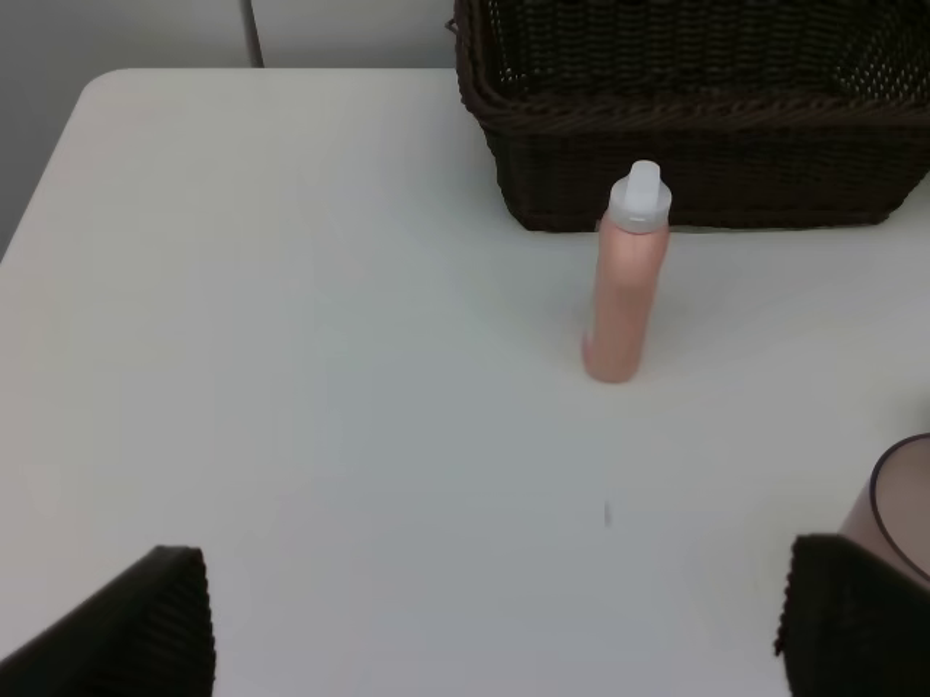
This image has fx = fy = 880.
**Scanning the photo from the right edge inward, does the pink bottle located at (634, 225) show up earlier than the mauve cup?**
no

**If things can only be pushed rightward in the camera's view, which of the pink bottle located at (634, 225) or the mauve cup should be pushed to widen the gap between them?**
the mauve cup

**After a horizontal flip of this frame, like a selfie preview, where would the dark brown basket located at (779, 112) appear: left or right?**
left

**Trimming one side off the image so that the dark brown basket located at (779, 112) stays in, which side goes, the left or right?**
left

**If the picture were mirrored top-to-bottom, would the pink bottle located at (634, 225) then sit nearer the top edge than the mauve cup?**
no

